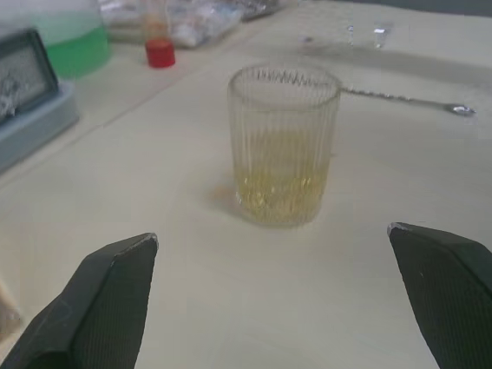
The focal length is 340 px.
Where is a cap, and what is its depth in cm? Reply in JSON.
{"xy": [160, 49], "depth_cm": 44.0}
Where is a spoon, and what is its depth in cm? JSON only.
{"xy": [462, 110], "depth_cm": 33.7}
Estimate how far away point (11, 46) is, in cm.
28.6
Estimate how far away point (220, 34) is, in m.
0.51
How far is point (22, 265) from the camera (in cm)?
21.8
